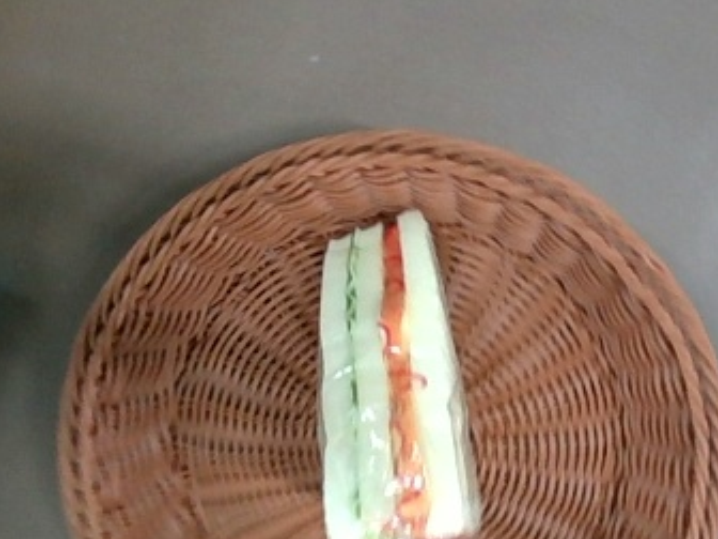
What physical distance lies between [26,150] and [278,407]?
16.9cm

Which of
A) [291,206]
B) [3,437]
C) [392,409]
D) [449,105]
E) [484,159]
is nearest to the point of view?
[392,409]

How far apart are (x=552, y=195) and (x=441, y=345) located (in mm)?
77

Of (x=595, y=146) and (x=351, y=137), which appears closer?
(x=351, y=137)

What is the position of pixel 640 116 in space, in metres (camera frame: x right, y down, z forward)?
(0.131, -0.071, 0.379)

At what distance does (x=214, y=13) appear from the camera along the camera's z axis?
15.59 inches

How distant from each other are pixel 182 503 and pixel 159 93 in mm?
198

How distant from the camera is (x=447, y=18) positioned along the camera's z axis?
1.261 ft

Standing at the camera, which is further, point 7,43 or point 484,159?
point 7,43

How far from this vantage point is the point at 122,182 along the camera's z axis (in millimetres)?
409

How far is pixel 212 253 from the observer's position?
37.0 cm

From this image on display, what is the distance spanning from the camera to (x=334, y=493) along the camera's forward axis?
0.293 metres

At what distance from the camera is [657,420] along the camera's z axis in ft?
1.187

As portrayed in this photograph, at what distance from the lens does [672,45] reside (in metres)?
0.374

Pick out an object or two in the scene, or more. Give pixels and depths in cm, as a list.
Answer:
- sandwich [398,396]: 30.7 cm
- basket [182,456]: 41.1 cm

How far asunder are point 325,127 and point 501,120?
0.267 feet

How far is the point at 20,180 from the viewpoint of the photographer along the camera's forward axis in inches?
16.32

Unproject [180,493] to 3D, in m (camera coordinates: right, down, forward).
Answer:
(-0.088, 0.111, 0.414)
